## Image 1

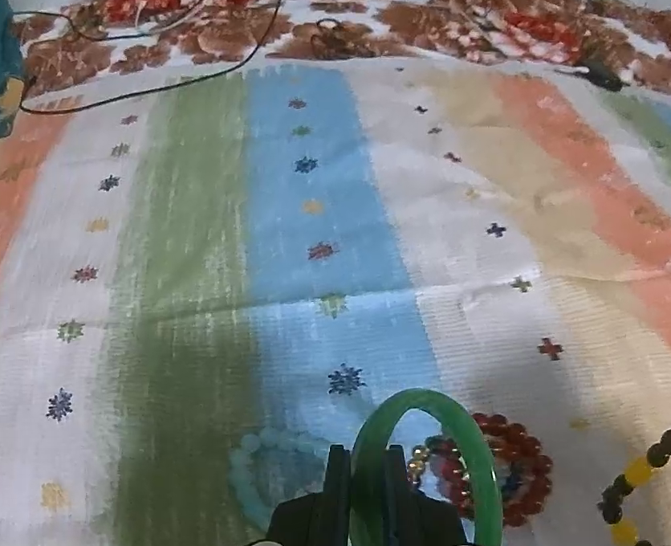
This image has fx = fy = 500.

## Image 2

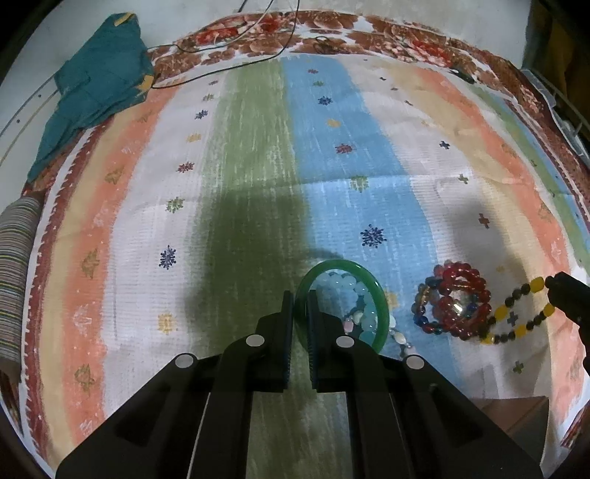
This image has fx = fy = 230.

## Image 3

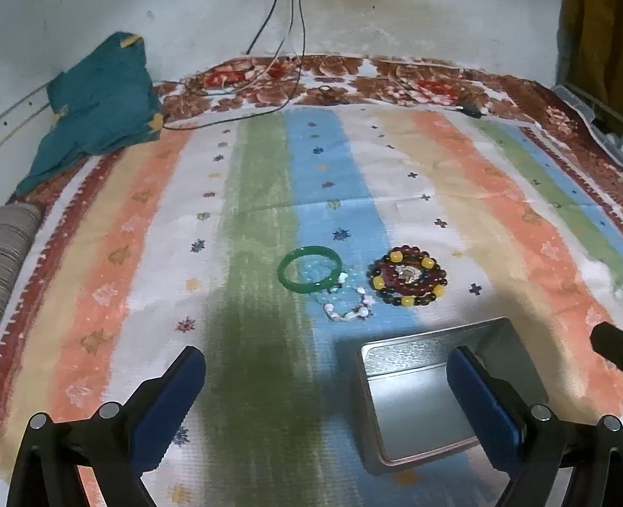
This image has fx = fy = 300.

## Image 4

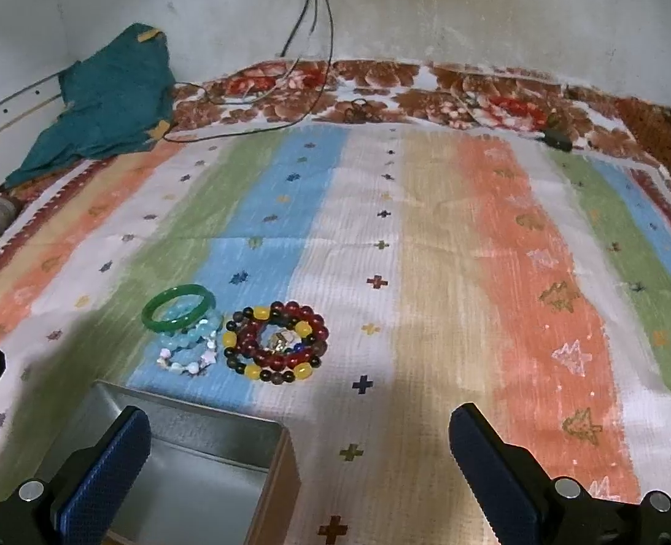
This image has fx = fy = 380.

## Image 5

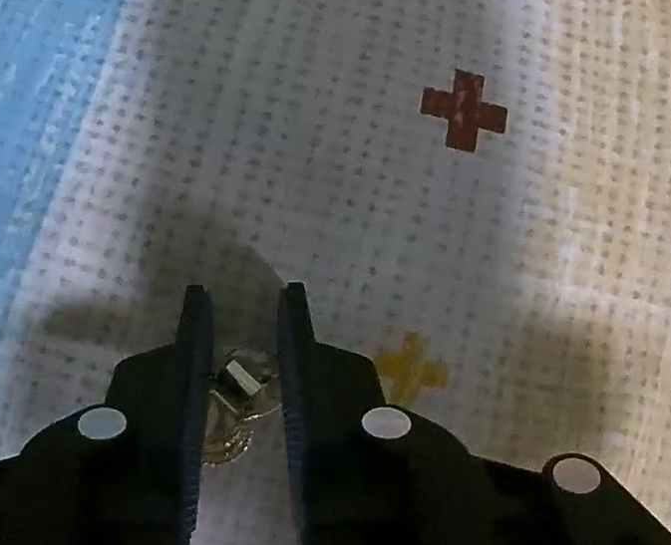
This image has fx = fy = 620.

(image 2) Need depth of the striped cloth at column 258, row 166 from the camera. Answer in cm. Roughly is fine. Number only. 23
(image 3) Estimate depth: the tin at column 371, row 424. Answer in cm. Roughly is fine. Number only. 16
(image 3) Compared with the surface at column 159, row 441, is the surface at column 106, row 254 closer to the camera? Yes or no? No
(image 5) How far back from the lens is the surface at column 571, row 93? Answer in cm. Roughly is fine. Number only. 14
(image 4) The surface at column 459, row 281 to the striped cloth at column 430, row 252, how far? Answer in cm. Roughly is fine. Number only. 5
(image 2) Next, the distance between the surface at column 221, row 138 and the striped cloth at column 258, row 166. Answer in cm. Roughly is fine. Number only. 8
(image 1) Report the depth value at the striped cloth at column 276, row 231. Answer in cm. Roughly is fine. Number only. 39
